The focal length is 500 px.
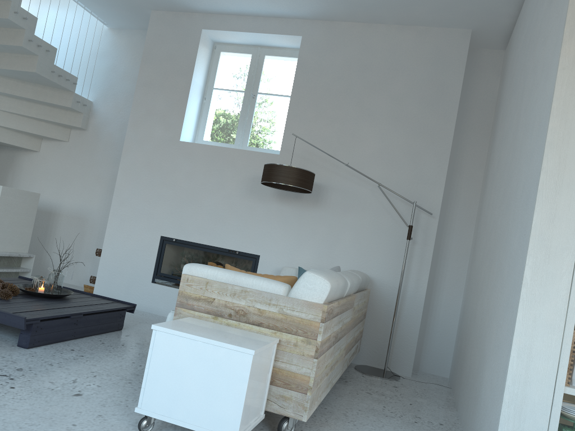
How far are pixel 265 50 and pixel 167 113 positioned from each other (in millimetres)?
1273

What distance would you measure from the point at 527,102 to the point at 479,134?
80.7 inches

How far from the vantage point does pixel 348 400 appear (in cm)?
336

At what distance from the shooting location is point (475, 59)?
16.2 feet

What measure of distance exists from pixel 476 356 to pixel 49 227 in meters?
5.23

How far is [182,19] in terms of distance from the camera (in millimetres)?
5401

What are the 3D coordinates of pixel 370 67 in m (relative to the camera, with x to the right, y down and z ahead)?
(0.81, -1.50, 4.81)

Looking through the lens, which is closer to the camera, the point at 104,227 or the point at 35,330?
the point at 35,330

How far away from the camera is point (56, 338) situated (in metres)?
3.40

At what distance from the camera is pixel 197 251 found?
5.12 meters

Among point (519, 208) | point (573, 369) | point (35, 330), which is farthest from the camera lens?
point (35, 330)

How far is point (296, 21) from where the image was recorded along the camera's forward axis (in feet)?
16.6

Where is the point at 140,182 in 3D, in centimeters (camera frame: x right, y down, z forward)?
(-158, -42, 534)

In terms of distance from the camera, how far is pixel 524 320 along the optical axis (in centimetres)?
214

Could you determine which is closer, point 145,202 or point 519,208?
point 519,208

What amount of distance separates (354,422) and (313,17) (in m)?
3.80

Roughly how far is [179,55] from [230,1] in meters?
0.83

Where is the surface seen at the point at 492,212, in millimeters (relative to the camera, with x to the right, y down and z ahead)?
(1495, -65, 3638)

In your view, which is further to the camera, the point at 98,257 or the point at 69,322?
the point at 98,257

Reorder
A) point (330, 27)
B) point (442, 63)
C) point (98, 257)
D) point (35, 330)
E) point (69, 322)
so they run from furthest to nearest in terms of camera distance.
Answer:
1. point (98, 257)
2. point (330, 27)
3. point (442, 63)
4. point (69, 322)
5. point (35, 330)

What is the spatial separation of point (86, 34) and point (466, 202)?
470 centimetres

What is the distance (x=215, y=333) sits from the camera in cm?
232

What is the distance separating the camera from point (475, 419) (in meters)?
2.76
